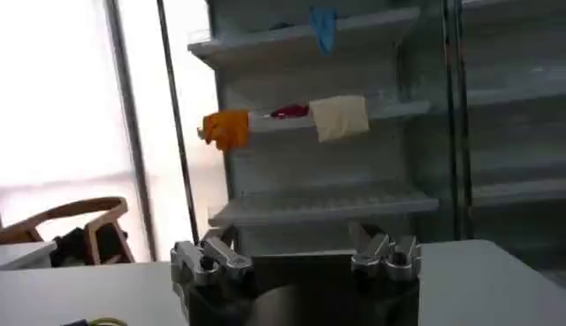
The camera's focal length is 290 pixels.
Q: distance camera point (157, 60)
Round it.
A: 71 inches
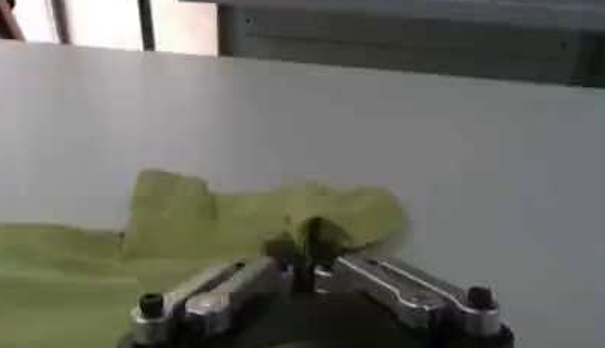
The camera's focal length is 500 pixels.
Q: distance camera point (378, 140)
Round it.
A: 13 inches
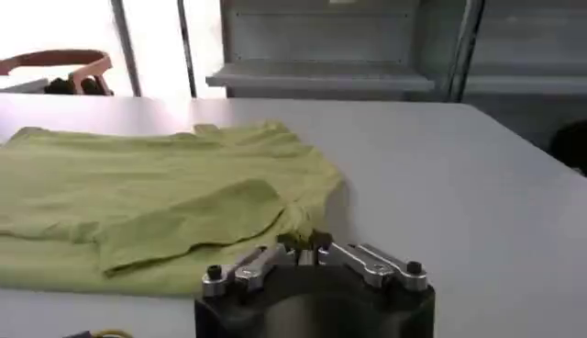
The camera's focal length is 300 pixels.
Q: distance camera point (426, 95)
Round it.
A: 51 inches
